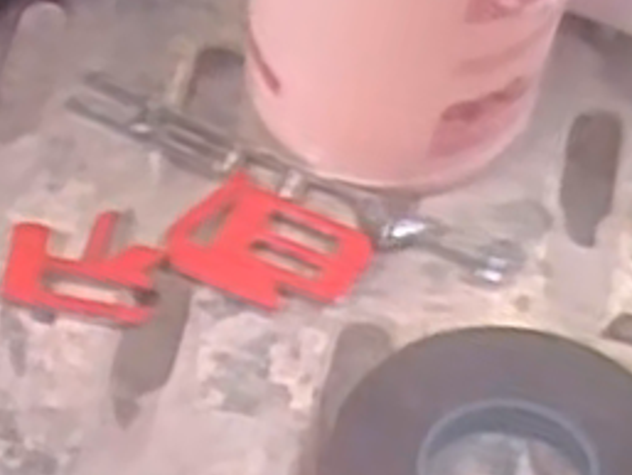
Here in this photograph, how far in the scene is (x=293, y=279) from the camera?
424 millimetres

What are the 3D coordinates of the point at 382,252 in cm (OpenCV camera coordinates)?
(1.7, 0.4, 43.2)

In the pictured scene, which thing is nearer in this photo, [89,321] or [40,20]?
[89,321]

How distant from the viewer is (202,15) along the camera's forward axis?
0.47m

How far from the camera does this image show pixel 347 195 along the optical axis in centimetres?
44.1

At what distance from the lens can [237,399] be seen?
1.322ft

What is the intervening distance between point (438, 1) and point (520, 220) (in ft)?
0.30

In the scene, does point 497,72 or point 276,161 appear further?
point 276,161

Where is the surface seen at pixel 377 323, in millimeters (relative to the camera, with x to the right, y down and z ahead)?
(15, 22, 422)

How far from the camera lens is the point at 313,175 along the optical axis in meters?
0.44

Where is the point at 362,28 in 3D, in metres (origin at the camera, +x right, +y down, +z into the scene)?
(0.011, -0.049, 0.388)

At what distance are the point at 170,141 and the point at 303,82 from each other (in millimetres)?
45

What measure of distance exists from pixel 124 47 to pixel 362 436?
0.14 meters

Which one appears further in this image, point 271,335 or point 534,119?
point 534,119

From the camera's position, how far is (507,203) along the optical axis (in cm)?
44.3

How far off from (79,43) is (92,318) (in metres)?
0.09

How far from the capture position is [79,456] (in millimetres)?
387

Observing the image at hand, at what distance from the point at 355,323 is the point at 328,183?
4.2 cm

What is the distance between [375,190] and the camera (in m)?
0.44

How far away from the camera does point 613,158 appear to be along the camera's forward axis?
1.486ft

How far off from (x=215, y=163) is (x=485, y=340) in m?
0.09
